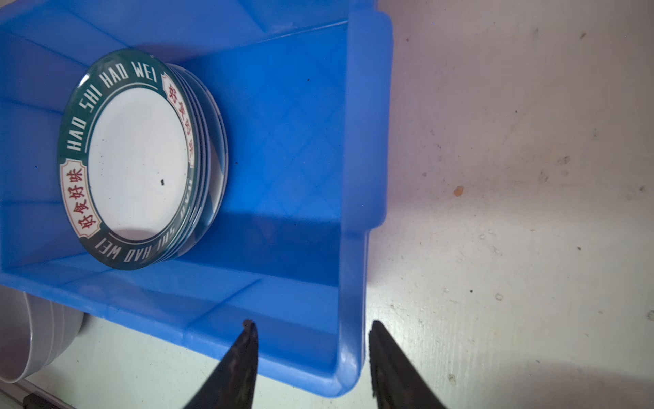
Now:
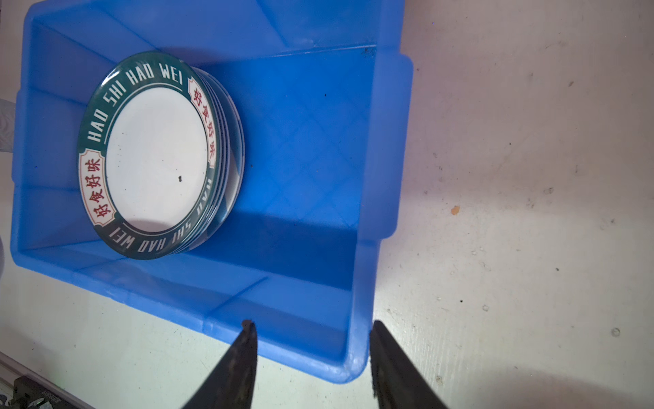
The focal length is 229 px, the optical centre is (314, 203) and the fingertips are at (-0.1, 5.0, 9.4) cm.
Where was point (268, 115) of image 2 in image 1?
[250, 107]
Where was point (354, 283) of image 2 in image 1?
[341, 280]
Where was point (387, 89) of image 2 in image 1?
[364, 53]
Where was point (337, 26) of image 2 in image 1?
[315, 3]
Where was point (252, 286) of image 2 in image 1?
[242, 290]
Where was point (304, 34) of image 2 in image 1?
[280, 14]
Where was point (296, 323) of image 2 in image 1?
[285, 330]
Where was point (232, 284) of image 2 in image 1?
[221, 289]
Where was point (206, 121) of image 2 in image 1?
[183, 118]
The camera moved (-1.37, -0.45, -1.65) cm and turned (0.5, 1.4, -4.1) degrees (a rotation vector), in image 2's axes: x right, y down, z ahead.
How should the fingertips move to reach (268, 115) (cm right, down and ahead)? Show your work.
In image 1: (250, 107)
Lens distortion: small
Without the rotation = (250, 107) rotated by (-0.5, -1.4, 4.1) degrees = (251, 104)
Shift in x = 251 - 268 = -17 px
Pixels from centre = 251 - 314 = -63 px
Depth = (focal length * move right - pixels from centre * move ahead) / shift = (229 * (-1.37) - (-63) * (-1.65)) / (-17) = (-313.73 - 103.95) / (-17) = -417.68 / (-17) = 24.6 cm
Right of the camera ≈ -4.9 cm
Down from the camera ≈ -8.8 cm
From the fingertips = (right, down, depth) - fingertips = (-4.9, -8.8, 24.6) - (-0.1, 5.0, 9.4) = (-4.8, -13.8, 15.2) cm
Between the fingers? no
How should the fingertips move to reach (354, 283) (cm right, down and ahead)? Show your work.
In image 1: (341, 280)
Lens distortion: small
Without the rotation = (341, 280) rotated by (-0.5, -1.4, 4.1) degrees = (330, 284)
Shift in x = 330 - 354 = -24 px
Pixels from centre = 330 - 314 = 16 px
Depth = (focal length * move right - pixels from centre * move ahead) / shift = (229 * (-1.37) - 16 * (-1.65)) / (-24) = (-313.73 - (-26.4)) / (-24) = -287.33 / (-24) = 12.0 cm
Right of the camera ≈ 2.1 cm
Down from the camera ≈ 3.9 cm
From the fingertips = (right, down, depth) - fingertips = (2.1, 3.9, 12.0) - (-0.1, 5.0, 9.4) = (2.2, -1.1, 2.6) cm
Between the fingers? no
